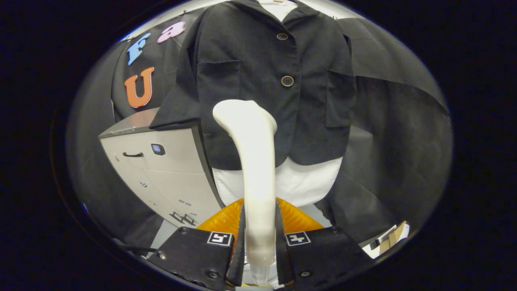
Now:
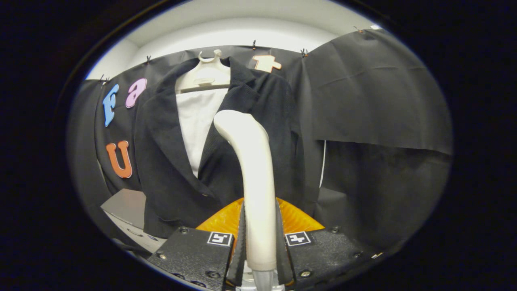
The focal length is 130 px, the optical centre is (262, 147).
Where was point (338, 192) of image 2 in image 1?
[365, 132]
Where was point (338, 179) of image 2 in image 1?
[365, 117]
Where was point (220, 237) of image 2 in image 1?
on the gripper
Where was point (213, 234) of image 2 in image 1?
on the gripper
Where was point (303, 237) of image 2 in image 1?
on the gripper
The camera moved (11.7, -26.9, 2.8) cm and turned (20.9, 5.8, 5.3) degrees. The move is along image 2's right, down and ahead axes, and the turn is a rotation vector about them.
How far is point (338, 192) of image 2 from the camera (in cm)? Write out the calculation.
In image 1: (365, 132)
Lens distortion: too large to triangulate
Depth ≈ 69.3 cm
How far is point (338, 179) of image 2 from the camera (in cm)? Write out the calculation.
In image 1: (365, 117)
Lens distortion: too large to triangulate
Depth ≈ 70.5 cm
